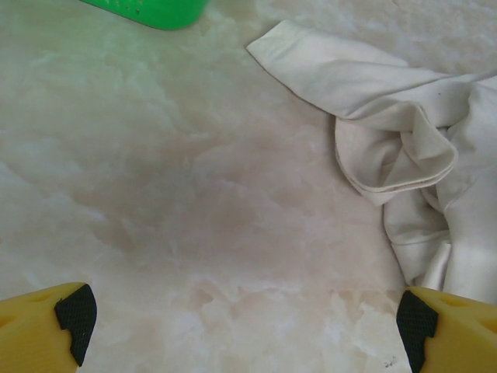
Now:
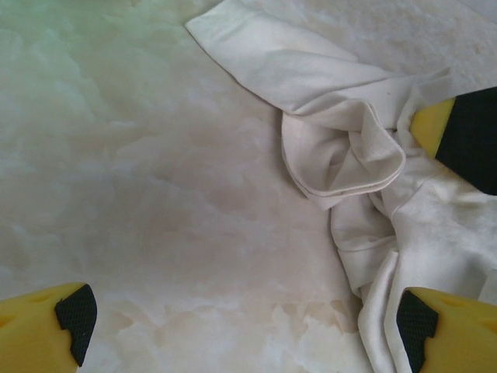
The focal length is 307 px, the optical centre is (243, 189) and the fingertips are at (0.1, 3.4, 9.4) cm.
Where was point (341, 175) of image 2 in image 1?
[394, 172]
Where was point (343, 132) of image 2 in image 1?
[395, 133]
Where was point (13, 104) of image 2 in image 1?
[118, 124]
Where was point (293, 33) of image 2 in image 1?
[344, 45]
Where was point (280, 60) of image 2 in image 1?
[333, 70]
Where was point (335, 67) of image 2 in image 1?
[386, 73]
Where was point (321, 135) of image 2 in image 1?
[374, 137]
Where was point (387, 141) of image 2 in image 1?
[438, 139]
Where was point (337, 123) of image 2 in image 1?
[389, 125]
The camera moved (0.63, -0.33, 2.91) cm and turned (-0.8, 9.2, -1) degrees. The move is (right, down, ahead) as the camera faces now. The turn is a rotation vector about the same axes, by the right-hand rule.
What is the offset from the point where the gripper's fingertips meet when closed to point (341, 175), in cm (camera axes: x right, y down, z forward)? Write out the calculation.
Match in image 1: (394, 172)
Lens distortion: small
Without the rotation = (394, 172) rotated by (0.8, -9.2, 1) degrees = (337, 171)
Parallax in x = 337 − 341 = -4 px, too small to triangulate
Depth ≈ 20.6 cm
Right of the camera = (x − centre x) × depth / focal length = (341 − 243) × 20.6 / 307 = 6.6 cm
Down from the camera = (y − centre y) × depth / focal length = (175 − 189) × 20.6 / 307 = -0.9 cm
Offset = (right, down, depth) − fingertips = (6.6, -0.9, 20.6) − (0.1, 3.4, 9.4) = (6.5, -4.3, 11.2) cm
Between the fingers? no
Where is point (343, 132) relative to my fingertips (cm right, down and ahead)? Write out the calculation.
Match in image 1: (395, 133)
Lens distortion: small
Without the rotation = (395, 133) rotated by (0.8, -9.2, 1) degrees = (339, 134)
Parallax in x = 339 − 343 = -4 px, too small to triangulate
Depth ≈ 23.0 cm
Right of the camera = (x − centre x) × depth / focal length = (343 − 243) × 23.0 / 307 = 7.5 cm
Down from the camera = (y − centre y) × depth / focal length = (132 − 189) × 23.0 / 307 = -4.3 cm
Offset = (right, down, depth) − fingertips = (7.5, -4.3, 23.0) − (0.1, 3.4, 9.4) = (7.4, -7.7, 13.6) cm
Between the fingers? no
